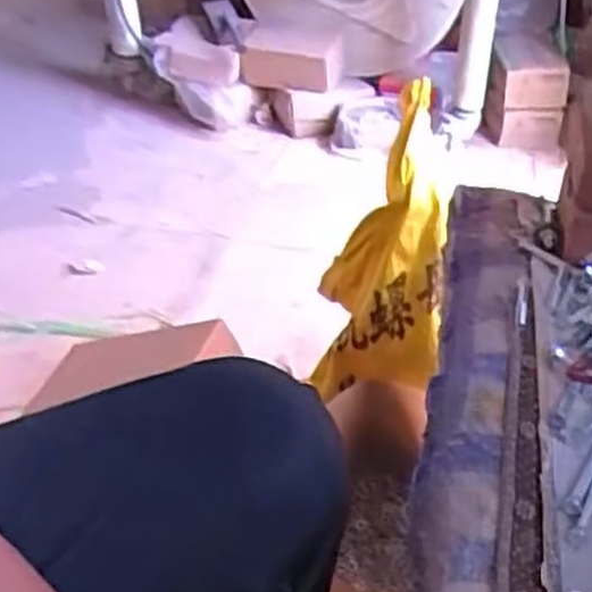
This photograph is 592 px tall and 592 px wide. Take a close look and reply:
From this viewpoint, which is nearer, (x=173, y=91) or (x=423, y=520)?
(x=423, y=520)

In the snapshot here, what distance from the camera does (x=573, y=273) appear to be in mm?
552

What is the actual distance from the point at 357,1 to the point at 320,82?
0.587 feet

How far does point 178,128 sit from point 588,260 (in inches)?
57.38

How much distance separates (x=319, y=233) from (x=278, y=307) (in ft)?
0.499

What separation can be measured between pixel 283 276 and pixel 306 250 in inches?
2.42

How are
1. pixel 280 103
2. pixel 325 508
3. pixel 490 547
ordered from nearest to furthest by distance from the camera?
pixel 490 547, pixel 325 508, pixel 280 103

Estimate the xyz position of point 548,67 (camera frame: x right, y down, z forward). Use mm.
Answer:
(526, -466, 1759)

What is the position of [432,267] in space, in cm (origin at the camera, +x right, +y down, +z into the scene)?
(14.3, -2.8, 86.8)

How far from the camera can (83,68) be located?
2152 mm

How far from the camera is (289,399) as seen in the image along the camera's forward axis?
17.92 inches

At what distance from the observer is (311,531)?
16.96 inches

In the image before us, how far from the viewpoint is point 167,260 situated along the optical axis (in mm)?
1505

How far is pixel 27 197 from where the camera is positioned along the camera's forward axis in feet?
5.421

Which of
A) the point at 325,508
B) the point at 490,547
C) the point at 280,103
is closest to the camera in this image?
the point at 490,547

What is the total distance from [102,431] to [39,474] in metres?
0.040

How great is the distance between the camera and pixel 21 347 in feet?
4.154

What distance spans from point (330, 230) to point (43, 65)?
1151 millimetres

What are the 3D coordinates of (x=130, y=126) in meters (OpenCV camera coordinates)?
(-0.339, -0.346, 1.925)

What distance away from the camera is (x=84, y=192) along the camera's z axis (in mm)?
1678

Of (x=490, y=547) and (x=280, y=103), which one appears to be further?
(x=280, y=103)

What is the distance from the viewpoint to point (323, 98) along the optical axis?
1795 millimetres
